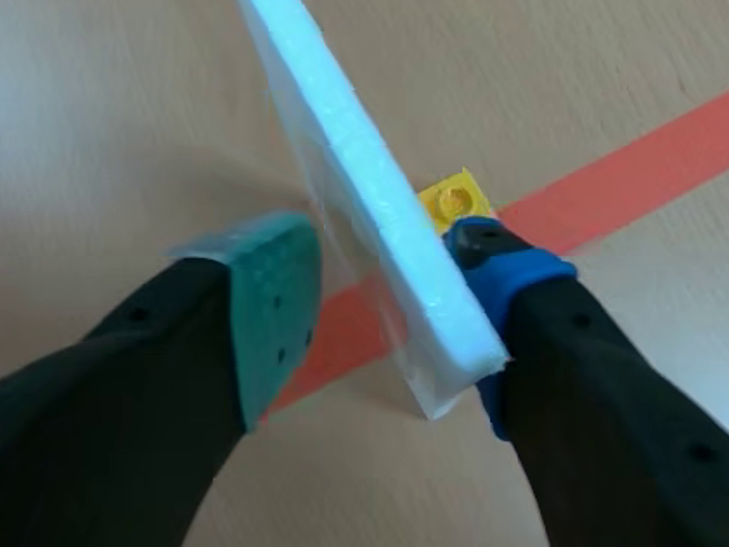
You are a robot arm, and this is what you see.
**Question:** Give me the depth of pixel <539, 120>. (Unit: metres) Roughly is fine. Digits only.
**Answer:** 0.19

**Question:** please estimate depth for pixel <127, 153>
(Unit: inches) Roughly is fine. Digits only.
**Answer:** 8

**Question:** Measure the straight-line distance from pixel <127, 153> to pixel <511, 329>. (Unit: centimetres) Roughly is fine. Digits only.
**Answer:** 14

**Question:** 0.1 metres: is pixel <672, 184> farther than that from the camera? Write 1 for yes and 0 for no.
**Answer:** 1

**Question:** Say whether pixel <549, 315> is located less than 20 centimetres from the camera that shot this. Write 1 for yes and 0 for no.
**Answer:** 1

